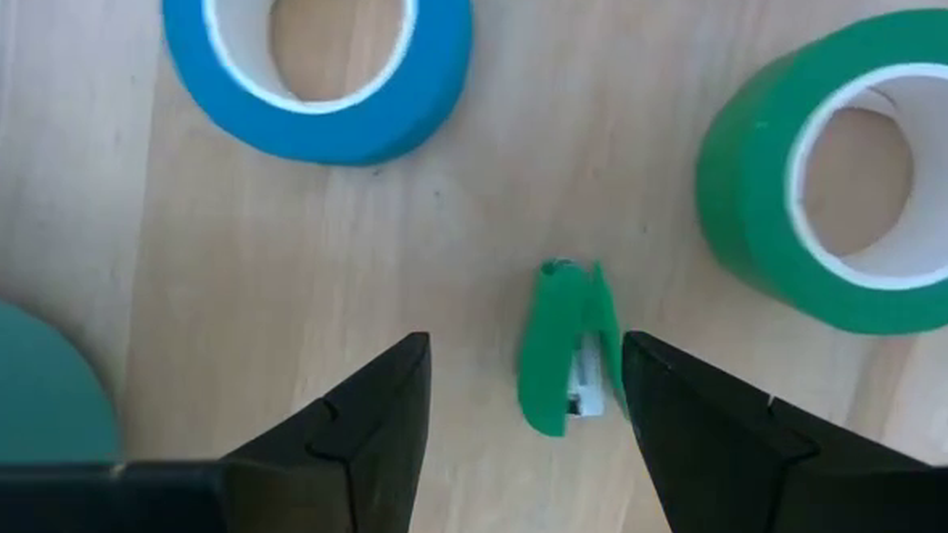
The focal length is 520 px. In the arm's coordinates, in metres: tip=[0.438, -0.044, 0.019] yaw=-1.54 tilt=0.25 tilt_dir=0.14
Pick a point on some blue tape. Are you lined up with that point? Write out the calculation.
Blue tape: pixel (319, 36)
Where the gripper would land: (521, 336)
Error right in the image ~ -0.049 m
Error up in the image ~ 0.072 m
Image right, in the arm's axes = (cos(yaw), sin(yaw)) = (cos(-1.54), sin(-1.54)) = (0.031, -1.000)
Image up, in the arm's axes = (-sin(yaw), cos(yaw)) = (1.000, 0.031)
Move = error right * image right + error up * image up = -0.049 * (0.031, -1.000) + 0.072 * (1.000, 0.031) = (0.070, 0.051) m
New position = tip + move = (0.438, -0.044) + (0.070, 0.051) = (0.508, 0.007) m
Distance to move = sqrt(0.070**2 + 0.051**2) = 0.087 m
Lined up (within 0.02 m)? 0.087 >= 0.02, so no
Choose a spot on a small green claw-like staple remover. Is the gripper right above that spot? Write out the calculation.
Small green claw-like staple remover: pixel (567, 350)
Where the gripper would land: (521, 336)
Error right in the image ~ 0.010 m
Error up in the image ~ -0.001 m
Image right, in the arm's axes = (cos(yaw), sin(yaw)) = (cos(-1.54), sin(-1.54)) = (0.031, -1.000)
Image up, in the arm's axes = (-sin(yaw), cos(yaw)) = (1.000, 0.031)
Move = error right * image right + error up * image up = 0.010 * (0.031, -1.000) + (-0.001) * (1.000, 0.031) = (-0.001, -0.010) m
New position = tip + move = (0.438, -0.044) + (-0.001, -0.010) = (0.437, -0.054) m
Distance to move = sqrt((-0.001)**2 + (-0.010)**2) = 0.010 m
Lined up (within 0.02 m)? 0.010 < 0.02, so yes
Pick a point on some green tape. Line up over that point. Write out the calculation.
Green tape: pixel (850, 174)
Where the gripper would land: (521, 336)
Error right in the image ~ 0.078 m
Error up in the image ~ 0.037 m
Image right, in the arm's axes = (cos(yaw), sin(yaw)) = (cos(-1.54), sin(-1.54)) = (0.031, -1.000)
Image up, in the arm's axes = (-sin(yaw), cos(yaw)) = (1.000, 0.031)
Move = error right * image right + error up * image up = 0.078 * (0.031, -1.000) + 0.037 * (1.000, 0.031) = (0.039, -0.077) m
New position = tip + move = (0.438, -0.044) + (0.039, -0.077) = (0.477, -0.121) m
Distance to move = sqrt(0.039**2 + (-0.077)**2) = 0.086 m
Lined up before moving (within 0.02 m)? 0.086 >= 0.02, so no
